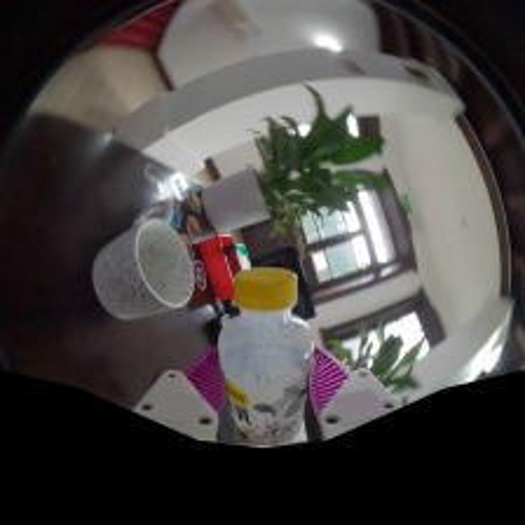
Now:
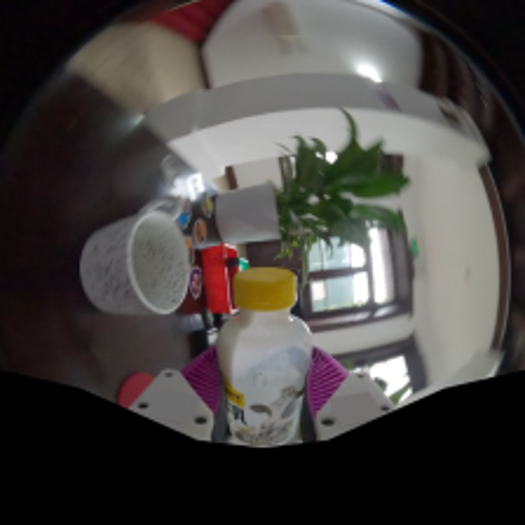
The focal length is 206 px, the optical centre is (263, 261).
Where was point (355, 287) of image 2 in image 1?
[355, 251]
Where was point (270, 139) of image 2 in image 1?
[242, 124]
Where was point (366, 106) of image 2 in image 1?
[331, 76]
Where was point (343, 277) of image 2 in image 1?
[341, 244]
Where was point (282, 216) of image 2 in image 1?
[267, 197]
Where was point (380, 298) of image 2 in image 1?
[383, 258]
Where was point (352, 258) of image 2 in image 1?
[347, 223]
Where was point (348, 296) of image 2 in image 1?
[350, 261]
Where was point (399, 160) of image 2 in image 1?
[375, 121]
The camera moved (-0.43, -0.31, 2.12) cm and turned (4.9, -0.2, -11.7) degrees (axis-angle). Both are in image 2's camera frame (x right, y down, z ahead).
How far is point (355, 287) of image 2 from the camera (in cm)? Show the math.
Same point in image 1: (355, 251)
Lens distortion: too large to triangulate
Depth by eye ≈ 345.1 cm
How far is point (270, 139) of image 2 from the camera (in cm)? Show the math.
Same point in image 1: (242, 124)
Lens distortion: too large to triangulate
Depth by eye ≈ 114.3 cm
